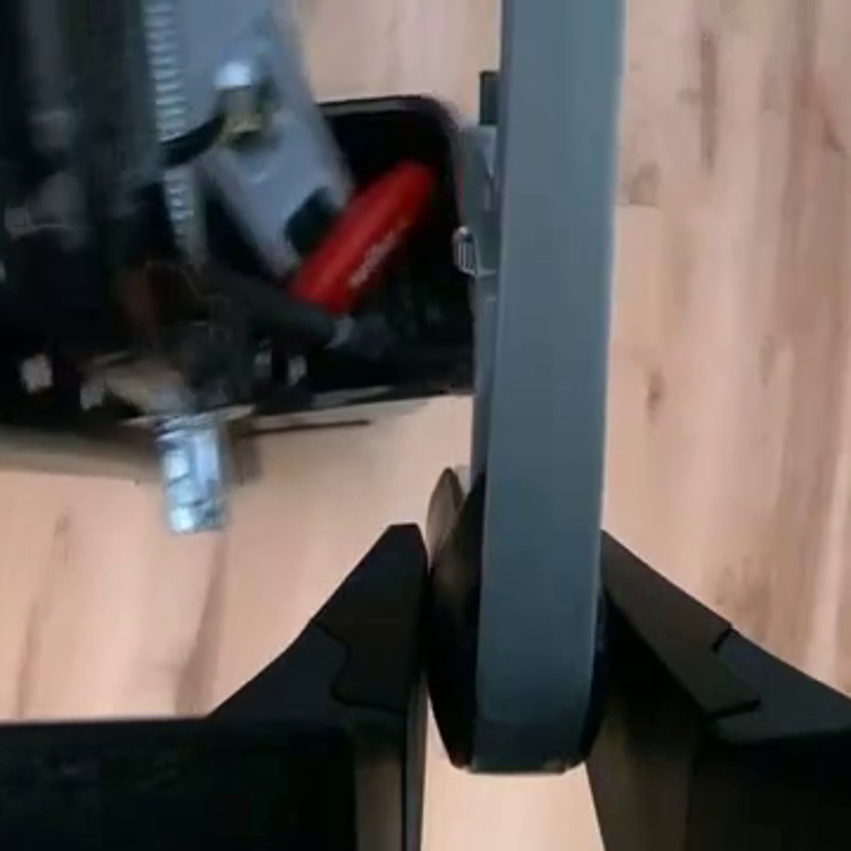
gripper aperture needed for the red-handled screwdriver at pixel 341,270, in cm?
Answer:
2.0 centimetres
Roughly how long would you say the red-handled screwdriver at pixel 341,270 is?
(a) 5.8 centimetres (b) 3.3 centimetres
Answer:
(a) 5.8 centimetres
